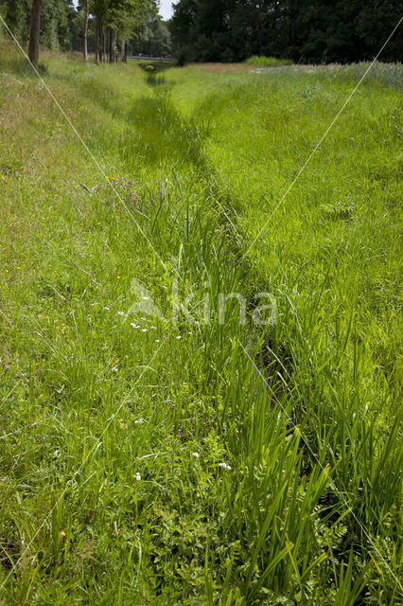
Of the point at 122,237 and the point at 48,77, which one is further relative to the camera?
the point at 48,77

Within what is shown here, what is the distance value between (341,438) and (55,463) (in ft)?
3.99

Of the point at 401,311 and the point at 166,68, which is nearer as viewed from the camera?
the point at 401,311

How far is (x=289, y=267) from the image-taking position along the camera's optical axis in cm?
313

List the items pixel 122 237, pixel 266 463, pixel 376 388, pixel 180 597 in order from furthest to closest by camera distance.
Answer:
1. pixel 122 237
2. pixel 376 388
3. pixel 266 463
4. pixel 180 597

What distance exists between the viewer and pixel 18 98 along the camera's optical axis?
777 centimetres

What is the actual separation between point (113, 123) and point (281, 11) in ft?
128

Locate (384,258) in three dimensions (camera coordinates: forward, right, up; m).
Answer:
(3.16, 1.52, 0.37)

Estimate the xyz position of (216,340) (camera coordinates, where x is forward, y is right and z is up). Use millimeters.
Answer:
(2312, 89, -227)

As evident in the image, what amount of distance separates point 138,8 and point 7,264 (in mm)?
30160

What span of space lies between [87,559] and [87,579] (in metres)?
0.06

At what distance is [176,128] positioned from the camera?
27.0 ft

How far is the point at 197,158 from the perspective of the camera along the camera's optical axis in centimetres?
628

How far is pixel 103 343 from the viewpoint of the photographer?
7.47 ft

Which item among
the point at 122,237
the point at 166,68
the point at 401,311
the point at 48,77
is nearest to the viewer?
the point at 401,311

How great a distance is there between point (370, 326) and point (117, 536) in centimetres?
195

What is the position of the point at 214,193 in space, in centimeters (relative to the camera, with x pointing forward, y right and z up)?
(484, 16, 139)

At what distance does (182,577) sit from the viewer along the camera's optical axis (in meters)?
1.24

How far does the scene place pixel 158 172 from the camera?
17.6 ft

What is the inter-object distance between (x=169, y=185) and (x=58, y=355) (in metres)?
3.08

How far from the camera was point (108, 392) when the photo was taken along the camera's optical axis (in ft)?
6.12

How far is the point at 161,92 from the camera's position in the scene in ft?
52.6
